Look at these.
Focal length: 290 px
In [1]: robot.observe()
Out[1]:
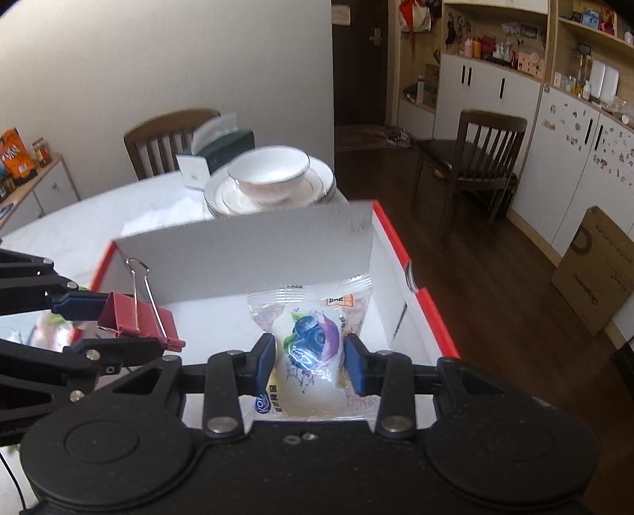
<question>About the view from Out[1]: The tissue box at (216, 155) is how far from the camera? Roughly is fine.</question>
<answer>I'd say 49 cm.</answer>
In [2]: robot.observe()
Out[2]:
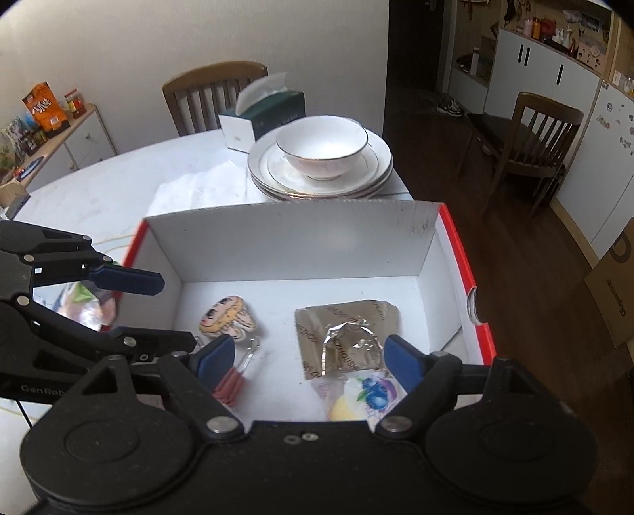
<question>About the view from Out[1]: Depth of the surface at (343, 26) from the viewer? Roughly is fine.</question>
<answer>About 203 cm from the camera.</answer>
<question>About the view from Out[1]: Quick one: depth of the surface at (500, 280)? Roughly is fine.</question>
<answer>129 cm.</answer>
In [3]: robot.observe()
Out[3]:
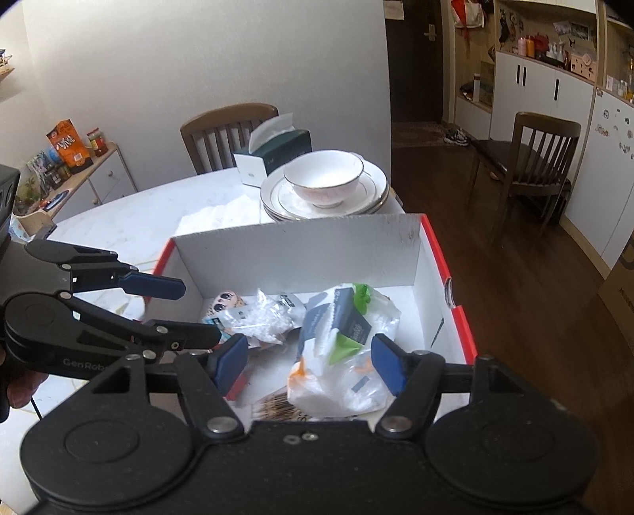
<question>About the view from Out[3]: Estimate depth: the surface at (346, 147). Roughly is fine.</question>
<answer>Close to 128 cm.</answer>
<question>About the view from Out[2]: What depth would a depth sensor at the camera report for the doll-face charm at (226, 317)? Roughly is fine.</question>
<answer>I'd say 26 cm.</answer>
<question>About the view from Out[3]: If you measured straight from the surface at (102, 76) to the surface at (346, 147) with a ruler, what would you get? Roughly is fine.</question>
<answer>~121 cm</answer>
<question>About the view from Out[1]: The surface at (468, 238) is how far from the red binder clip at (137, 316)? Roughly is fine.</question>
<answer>I get 173 cm.</answer>
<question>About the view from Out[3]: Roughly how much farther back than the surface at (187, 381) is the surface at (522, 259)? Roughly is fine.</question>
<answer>120 cm behind.</answer>
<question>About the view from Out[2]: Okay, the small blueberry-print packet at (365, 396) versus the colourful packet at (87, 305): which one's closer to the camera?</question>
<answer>Should be the small blueberry-print packet.</answer>
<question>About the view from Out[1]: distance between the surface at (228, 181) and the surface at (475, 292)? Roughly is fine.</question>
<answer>It comes to 124 cm.</answer>
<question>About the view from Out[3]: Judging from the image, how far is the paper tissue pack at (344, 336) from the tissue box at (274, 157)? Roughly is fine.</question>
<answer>Around 42 cm, point to point.</answer>
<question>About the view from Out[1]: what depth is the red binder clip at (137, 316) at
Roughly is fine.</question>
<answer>Roughly 15 cm from the viewpoint.</answer>
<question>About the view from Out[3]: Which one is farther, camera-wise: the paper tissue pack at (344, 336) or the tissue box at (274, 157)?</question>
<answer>The tissue box is farther.</answer>
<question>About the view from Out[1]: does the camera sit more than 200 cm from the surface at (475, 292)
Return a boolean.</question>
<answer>False</answer>
